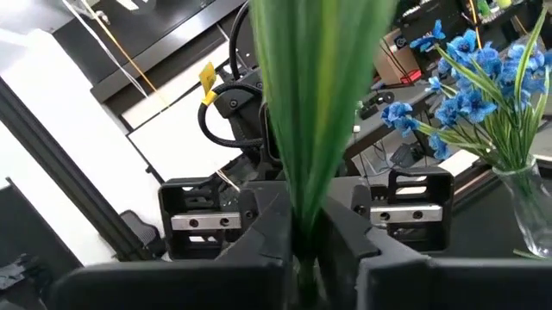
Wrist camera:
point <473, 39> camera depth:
0.28 m
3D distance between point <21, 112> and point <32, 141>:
0.06 m
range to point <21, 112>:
0.48 m
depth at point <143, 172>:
3.22 m
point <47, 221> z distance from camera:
2.17 m
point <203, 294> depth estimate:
0.03 m
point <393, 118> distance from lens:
0.38 m
